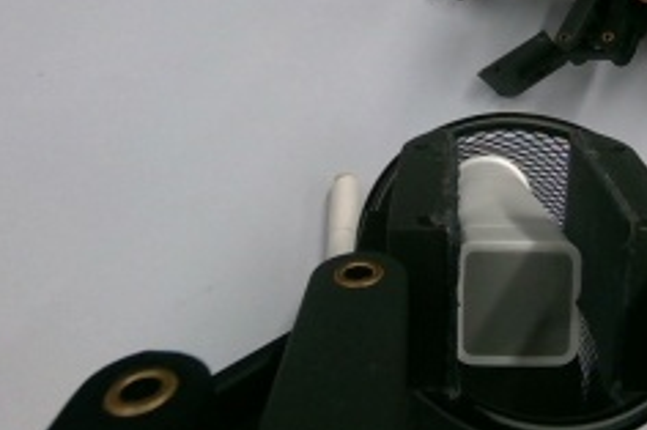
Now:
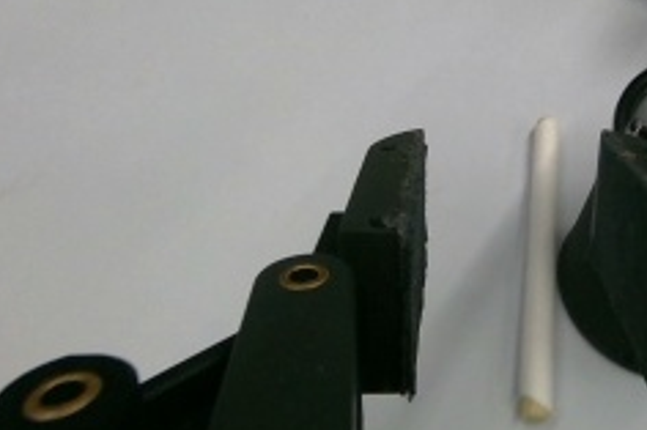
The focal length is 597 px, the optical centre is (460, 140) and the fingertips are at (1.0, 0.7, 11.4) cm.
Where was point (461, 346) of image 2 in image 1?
out of view
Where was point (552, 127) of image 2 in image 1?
[350, 187]
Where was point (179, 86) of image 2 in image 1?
out of view
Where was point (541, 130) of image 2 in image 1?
[338, 191]
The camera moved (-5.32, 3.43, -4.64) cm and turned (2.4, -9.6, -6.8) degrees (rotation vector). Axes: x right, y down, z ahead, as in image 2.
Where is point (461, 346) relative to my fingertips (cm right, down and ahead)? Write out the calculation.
Same point in image 1: out of view, so can't triangulate
Estimated depth ≈ 24.1 cm
Right of the camera = (x - centre x) * depth / focal length = (461 - 460) * 24.1 / 597 = 0.0 cm
Down from the camera = (y - centre y) * depth / focal length = (346 - 140) * 24.1 / 597 = 8.3 cm
Offset = (right, down, depth) - fingertips = (0.0, 8.3, 24.1) - (1.0, 0.7, 11.4) = (-1.0, 7.6, 12.7) cm
Between the fingers? no
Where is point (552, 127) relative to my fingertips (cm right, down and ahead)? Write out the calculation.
Same point in image 1: (350, 187)
Lens distortion: small
With the camera's turn undone = (350, 187) rotated by (-2.4, 9.6, 6.8) degrees = (445, 204)
Parallax in x = 445 - 552 = -107 px
Pixels from centre = 445 - 460 = -15 px
Depth = (focal length * move right - pixels from centre * move ahead) / parallax = (597 * (-5.32) - (-15) * (-4.64)) / (-107) = (-3176.04 - 69.6) / (-107) = -3245.64 / (-107) = 30.3 cm
Right of the camera = (x - centre x) * depth / focal length = (552 - 460) * 30.3 / 597 = 4.7 cm
Down from the camera = (y - centre y) * depth / focal length = (127 - 140) * 30.3 / 597 = -0.7 cm
Offset = (right, down, depth) - fingertips = (4.7, -0.7, 30.3) - (1.0, 0.7, 11.4) = (3.7, -1.4, 18.9) cm
Between the fingers? no
